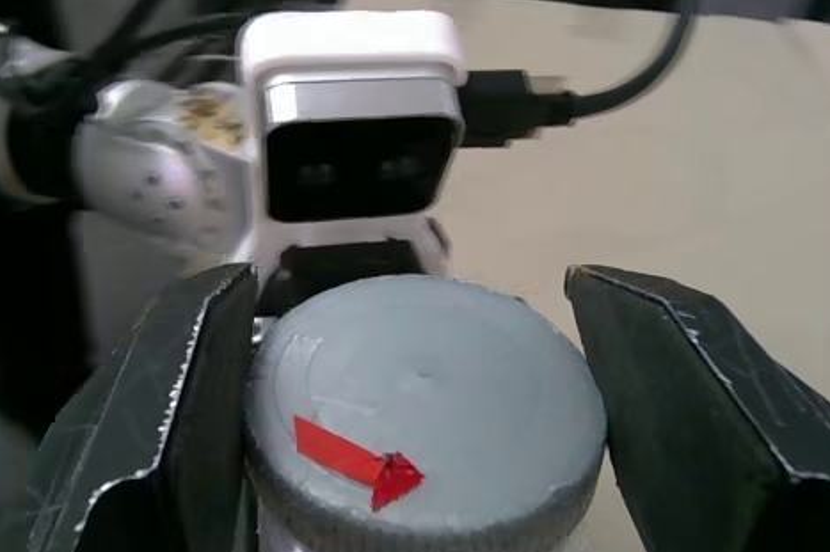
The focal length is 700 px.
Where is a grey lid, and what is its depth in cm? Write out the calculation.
Pixel: (445, 373)
Edge pixels: (249, 386), (595, 473)
Apparent span = √((595 - 249)² + (473 - 386)²) = 357 px
Actual span ≈ 4.2 cm
Distance = focal length × actual span / apparent span = 700 × 4.2 / 357 = 8.2 cm
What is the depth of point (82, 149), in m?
0.273
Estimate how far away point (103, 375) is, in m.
0.069
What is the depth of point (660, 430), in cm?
7.8
